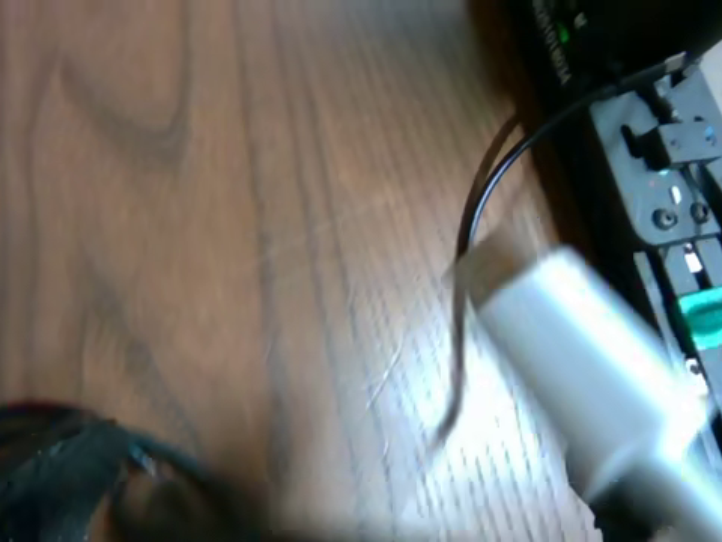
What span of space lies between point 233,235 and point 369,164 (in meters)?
0.065

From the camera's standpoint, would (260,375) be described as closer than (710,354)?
Yes

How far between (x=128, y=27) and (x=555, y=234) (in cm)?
20.3

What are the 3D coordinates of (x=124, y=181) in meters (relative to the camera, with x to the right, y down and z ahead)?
(-0.089, -0.034, 0.180)

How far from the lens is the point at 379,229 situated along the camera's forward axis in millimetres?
201

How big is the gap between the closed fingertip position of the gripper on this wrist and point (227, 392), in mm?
87

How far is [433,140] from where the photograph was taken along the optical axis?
0.219 meters

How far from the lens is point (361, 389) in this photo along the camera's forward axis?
182 millimetres

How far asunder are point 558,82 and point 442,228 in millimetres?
88

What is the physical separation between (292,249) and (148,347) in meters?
0.063

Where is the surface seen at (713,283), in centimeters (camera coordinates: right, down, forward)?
(14.6, 0.5, 20.4)

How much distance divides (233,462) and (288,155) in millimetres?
118

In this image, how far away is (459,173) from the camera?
21.7cm

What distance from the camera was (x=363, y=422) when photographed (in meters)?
0.179

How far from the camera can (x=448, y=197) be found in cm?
21.3

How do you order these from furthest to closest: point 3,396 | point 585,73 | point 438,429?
point 585,73 > point 438,429 > point 3,396

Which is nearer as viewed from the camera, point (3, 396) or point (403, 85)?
point (3, 396)

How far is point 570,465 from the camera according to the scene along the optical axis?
0.312ft

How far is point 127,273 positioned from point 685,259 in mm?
221

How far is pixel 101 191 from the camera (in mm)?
177

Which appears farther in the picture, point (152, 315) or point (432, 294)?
point (432, 294)

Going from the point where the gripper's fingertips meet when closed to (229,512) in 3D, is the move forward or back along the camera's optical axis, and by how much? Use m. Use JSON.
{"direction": "forward", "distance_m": 0.065}

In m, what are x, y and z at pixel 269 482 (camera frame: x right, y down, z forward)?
(-0.031, 0.072, 0.165)

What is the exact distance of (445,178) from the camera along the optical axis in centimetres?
21.5

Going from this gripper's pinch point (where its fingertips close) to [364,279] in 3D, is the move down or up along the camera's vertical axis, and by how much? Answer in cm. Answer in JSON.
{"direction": "up", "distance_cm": 3.1}

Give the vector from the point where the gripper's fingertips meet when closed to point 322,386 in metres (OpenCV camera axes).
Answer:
(-0.011, 0.008, 0.083)

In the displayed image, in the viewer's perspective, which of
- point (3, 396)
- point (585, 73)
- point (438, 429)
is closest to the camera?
point (3, 396)
